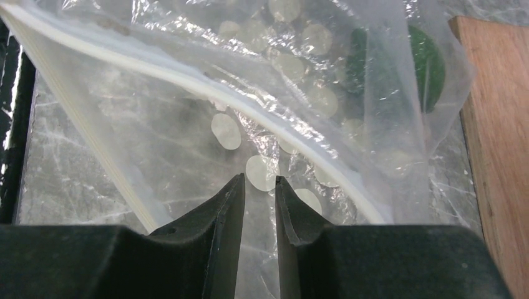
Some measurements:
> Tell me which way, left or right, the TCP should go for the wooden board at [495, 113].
right
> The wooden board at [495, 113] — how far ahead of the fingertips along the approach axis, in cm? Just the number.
11.7
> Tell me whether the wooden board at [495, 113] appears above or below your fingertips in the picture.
above
